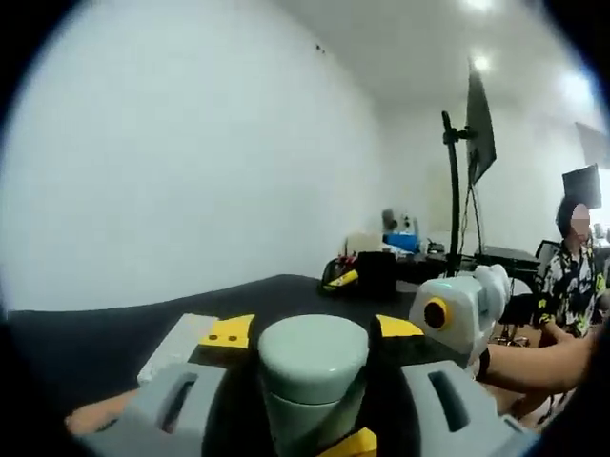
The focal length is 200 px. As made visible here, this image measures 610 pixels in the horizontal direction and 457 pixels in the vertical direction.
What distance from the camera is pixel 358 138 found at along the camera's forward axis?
5.082 feet

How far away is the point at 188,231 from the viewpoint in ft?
1.721

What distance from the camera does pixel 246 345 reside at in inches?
3.01

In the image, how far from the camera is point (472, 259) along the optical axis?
548mm

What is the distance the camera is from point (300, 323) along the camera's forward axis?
0.354ft

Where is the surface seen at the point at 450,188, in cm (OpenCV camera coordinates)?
(156.9, -45.5, 181.4)

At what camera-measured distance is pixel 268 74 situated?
0.739m

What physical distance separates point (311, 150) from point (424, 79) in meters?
1.772

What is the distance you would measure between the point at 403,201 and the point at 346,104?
1.292m

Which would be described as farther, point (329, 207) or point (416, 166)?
point (416, 166)

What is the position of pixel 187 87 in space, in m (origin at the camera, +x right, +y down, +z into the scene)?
(-0.400, -0.464, 0.446)

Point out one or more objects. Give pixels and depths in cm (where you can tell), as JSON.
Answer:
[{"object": "seated person", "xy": [572, 272]}, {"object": "white box", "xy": [177, 344], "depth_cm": 19.2}, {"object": "dark panel", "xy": [475, 129]}, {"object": "dark container", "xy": [376, 274], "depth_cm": 56.7}]

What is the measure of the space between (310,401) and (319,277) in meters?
1.053

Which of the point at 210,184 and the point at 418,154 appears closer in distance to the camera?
the point at 210,184

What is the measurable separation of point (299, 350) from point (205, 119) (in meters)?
0.703

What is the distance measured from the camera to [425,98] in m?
1.784

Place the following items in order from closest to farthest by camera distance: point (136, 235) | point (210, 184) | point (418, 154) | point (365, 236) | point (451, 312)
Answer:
point (451, 312)
point (136, 235)
point (210, 184)
point (365, 236)
point (418, 154)

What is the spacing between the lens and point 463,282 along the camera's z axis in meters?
0.123
